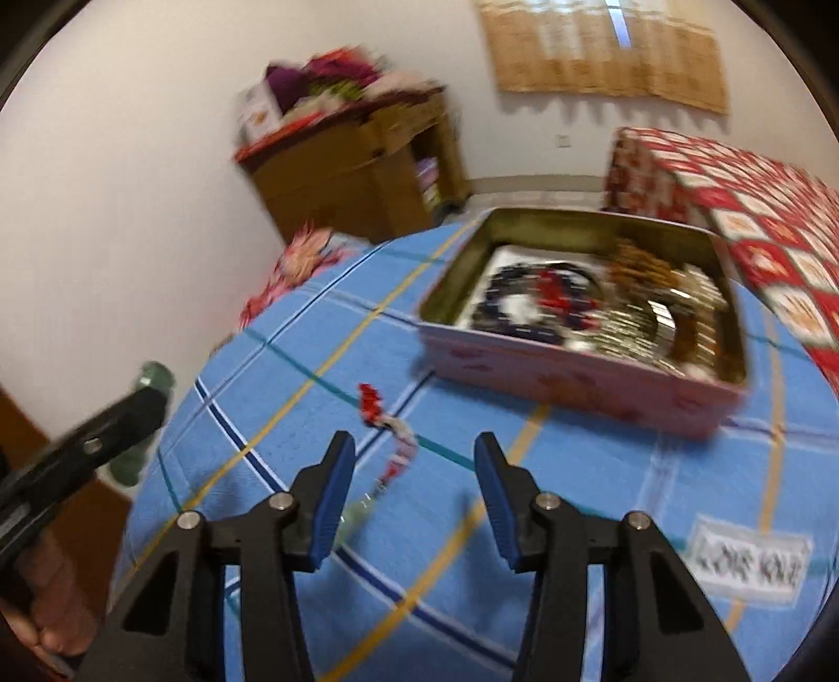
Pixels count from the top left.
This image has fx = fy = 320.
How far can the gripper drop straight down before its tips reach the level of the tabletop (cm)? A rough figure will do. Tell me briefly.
To bring its tips level with the tabletop, the hand must descend 4 cm.
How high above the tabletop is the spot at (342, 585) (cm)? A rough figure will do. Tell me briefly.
The spot at (342, 585) is 0 cm above the tabletop.
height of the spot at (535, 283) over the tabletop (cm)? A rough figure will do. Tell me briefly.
Measured up from the tabletop, the spot at (535, 283) is at 2 cm.
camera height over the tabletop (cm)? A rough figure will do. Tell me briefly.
The camera is 16 cm above the tabletop.
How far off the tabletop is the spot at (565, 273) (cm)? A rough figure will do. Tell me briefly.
Measured up from the tabletop, the spot at (565, 273) is at 2 cm.
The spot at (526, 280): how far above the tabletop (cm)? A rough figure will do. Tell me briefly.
The spot at (526, 280) is 2 cm above the tabletop.
